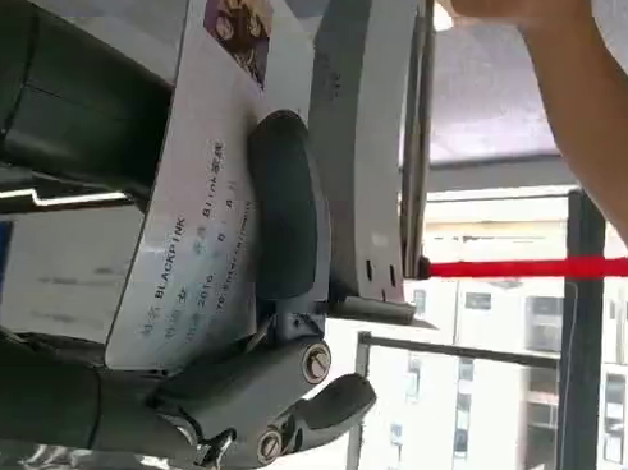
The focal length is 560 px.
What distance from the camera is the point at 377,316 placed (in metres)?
1.18

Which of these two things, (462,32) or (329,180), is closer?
(329,180)

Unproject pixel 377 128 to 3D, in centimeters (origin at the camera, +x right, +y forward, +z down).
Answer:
(14.5, 130.3, -24.8)

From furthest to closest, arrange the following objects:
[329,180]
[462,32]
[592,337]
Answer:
[592,337], [462,32], [329,180]

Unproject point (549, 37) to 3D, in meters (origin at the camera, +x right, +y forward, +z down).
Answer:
(0.175, 0.427, -0.148)

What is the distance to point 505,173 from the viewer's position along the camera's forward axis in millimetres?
3399

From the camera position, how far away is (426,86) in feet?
5.32

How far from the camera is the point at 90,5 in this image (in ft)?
6.67

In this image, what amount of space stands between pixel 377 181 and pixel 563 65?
2.798 feet

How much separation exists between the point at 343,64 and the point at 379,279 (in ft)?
1.63

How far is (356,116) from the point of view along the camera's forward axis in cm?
123.5

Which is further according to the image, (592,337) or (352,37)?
(592,337)

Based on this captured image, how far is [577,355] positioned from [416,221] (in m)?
1.92

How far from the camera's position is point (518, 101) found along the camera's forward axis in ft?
8.42

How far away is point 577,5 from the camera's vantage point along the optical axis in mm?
413

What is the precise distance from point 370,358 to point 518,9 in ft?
11.45

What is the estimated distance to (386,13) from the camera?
4.354ft
